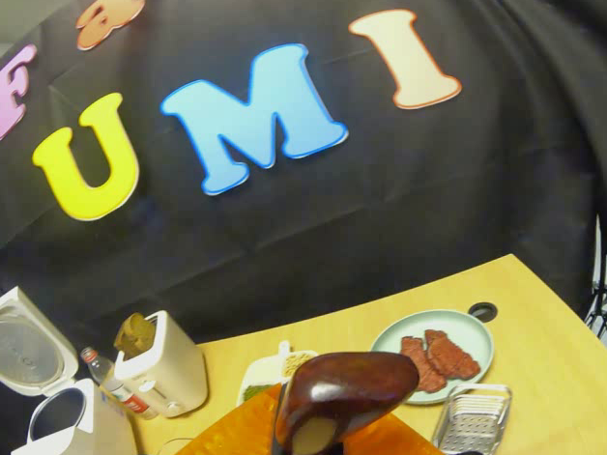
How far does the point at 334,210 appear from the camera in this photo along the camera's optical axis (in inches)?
26.53

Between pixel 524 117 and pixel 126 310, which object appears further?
pixel 126 310

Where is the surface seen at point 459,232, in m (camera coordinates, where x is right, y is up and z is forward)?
(0.369, -0.006, 0.672)

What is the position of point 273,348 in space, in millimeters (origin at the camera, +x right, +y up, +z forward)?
(-66, -291, 615)

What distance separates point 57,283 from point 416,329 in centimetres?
95.0

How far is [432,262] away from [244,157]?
20.25 inches

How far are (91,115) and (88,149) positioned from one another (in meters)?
0.099

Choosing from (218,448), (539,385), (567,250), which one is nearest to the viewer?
(218,448)

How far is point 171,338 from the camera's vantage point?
1.757 feet

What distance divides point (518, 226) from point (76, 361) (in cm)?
106.8

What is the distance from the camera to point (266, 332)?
2.225ft

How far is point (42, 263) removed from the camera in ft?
2.192

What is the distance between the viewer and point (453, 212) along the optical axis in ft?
2.152

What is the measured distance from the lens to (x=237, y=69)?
582 mm

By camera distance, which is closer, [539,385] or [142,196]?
[539,385]

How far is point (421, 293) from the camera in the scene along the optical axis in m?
0.602

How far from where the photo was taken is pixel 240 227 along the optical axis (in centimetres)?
69.1

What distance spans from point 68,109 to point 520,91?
1109 mm

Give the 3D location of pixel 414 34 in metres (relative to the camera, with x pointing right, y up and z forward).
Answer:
(0.241, 0.496, 0.531)

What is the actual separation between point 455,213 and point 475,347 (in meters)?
0.369

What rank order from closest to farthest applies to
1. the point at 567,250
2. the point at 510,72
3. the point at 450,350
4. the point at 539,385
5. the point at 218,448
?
the point at 218,448
the point at 539,385
the point at 450,350
the point at 510,72
the point at 567,250

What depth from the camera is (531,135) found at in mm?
561

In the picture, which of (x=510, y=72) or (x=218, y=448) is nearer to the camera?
(x=218, y=448)
